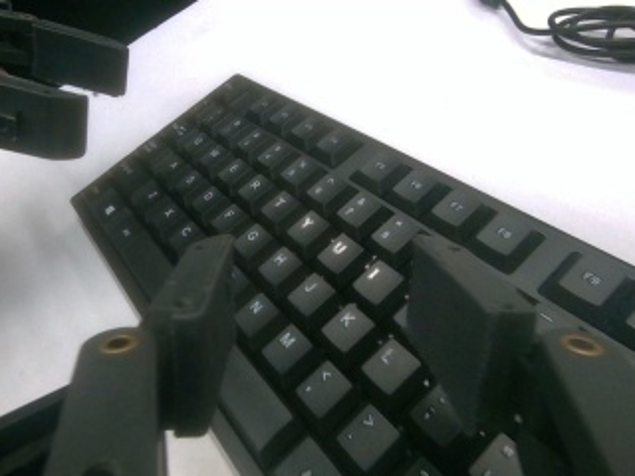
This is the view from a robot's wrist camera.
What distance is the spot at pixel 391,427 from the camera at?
0.121 m

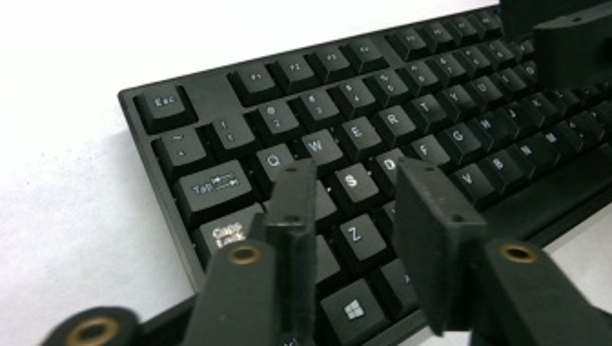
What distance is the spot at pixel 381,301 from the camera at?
0.133 m

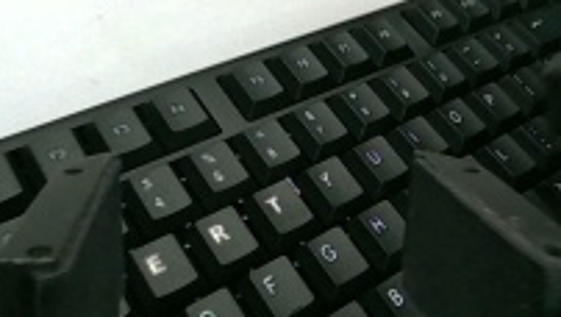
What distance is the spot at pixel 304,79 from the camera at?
0.196 m

